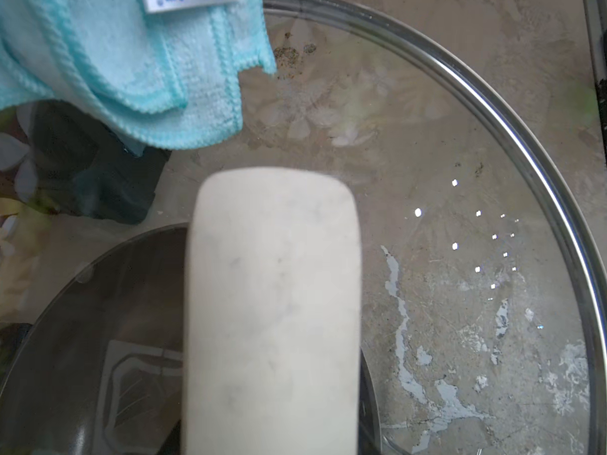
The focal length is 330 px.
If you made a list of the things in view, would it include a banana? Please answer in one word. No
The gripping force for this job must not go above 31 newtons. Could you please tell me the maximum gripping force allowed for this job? The maximum gripping force allowed is 31 newtons.
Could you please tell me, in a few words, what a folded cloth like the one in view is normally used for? Wiping and drying things
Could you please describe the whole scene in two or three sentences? A clear, round, see-through piece with a shiny metal rim fills much of the view, with a smooth cream bar in front of it. A folded light-blue cloth is at the top left, and a dark round shape shows at the lower left. The surface behind is beige-grey, with faint flower patterns and some pale, worn patches.
Of the cream bar handle @ (270, 344) and the spot at (254, 29), which sits deeper in the scene? Answer in a sentence. It's the spot at (254, 29).
